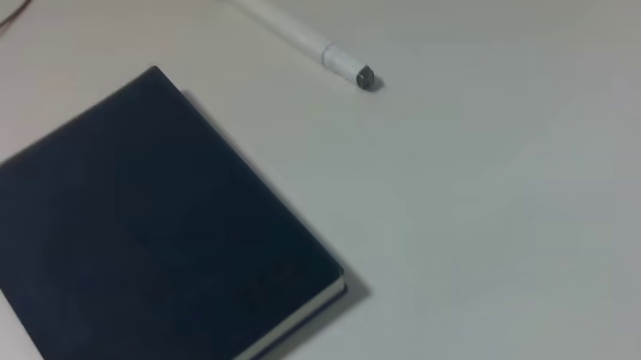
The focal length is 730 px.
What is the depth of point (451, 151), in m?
0.488
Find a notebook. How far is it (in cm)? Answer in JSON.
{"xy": [145, 239], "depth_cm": 44.0}
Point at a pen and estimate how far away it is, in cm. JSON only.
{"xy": [294, 35], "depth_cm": 54.7}
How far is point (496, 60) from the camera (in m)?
0.529
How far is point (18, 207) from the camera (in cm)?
45.7
